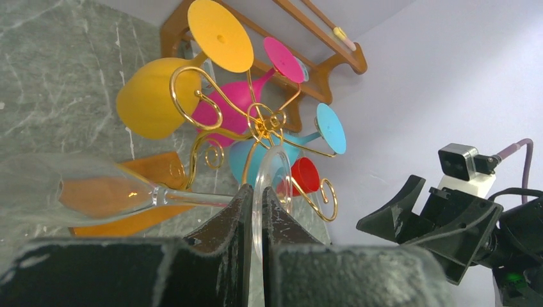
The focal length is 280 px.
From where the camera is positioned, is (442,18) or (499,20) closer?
(499,20)

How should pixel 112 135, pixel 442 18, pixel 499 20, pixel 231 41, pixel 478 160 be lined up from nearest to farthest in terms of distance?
pixel 231 41, pixel 478 160, pixel 112 135, pixel 499 20, pixel 442 18

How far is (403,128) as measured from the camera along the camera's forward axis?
2.685ft

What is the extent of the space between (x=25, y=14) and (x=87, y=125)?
0.683ft

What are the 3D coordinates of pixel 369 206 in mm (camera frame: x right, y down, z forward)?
(315, 164, 877)

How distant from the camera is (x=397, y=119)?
32.66 inches

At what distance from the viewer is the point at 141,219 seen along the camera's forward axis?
46.3 cm

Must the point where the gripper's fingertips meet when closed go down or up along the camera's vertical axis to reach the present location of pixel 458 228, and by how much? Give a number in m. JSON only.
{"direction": "down", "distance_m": 0.063}

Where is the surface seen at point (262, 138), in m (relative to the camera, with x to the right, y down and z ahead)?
(-0.008, -0.018, 0.297)

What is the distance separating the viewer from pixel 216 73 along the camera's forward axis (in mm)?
727

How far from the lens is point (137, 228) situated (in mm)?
453

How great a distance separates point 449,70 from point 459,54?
0.043 m

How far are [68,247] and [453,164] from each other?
1.378 ft

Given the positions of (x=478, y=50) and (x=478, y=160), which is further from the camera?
(x=478, y=50)

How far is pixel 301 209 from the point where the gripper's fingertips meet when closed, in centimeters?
71.7

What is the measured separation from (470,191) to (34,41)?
2.275 ft

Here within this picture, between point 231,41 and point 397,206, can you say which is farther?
point 397,206

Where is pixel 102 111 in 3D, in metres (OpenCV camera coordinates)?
(-0.304, -0.079, 0.495)

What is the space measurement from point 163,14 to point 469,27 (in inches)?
30.66

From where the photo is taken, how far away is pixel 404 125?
2.686 feet

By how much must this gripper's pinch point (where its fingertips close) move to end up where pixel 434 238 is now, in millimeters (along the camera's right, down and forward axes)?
(185, 73, 150)

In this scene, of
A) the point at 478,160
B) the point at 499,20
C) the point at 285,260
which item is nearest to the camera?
the point at 285,260

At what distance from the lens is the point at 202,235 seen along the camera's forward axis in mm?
79

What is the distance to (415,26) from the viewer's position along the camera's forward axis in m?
0.803

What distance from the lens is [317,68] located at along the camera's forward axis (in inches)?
36.06

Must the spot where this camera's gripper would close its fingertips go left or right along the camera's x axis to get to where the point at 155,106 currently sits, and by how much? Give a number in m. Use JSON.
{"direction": "left", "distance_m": 0.122}

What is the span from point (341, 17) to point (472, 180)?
0.612 m
